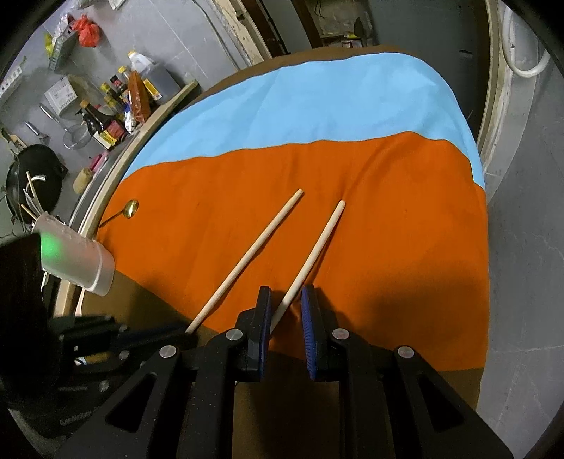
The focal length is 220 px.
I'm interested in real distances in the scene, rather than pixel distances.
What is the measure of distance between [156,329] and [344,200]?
0.15 m

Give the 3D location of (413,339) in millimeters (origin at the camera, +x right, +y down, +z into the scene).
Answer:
(66, 51, 87)

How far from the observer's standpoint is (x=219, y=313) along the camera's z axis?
0.435ft

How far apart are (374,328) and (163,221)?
8.29 inches

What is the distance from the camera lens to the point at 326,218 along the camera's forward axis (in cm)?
13.6

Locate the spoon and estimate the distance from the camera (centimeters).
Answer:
[130,207], 24.7 centimeters

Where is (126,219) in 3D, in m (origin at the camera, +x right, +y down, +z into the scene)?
(-0.218, -0.025, 0.242)

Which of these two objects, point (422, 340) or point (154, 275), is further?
point (154, 275)

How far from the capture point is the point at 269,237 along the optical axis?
0.476 ft

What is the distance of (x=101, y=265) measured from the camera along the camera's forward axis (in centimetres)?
20.0

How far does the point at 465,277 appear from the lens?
0.293ft

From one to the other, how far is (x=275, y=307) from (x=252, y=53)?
66.0 centimetres

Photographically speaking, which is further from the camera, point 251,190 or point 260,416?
point 251,190

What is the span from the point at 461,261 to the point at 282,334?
113mm

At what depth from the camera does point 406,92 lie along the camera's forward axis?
5.63 inches

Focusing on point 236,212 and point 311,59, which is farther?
point 311,59

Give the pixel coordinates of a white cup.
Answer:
[76, 258]

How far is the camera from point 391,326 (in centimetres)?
9.5

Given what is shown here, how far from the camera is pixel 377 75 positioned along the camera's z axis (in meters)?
0.16
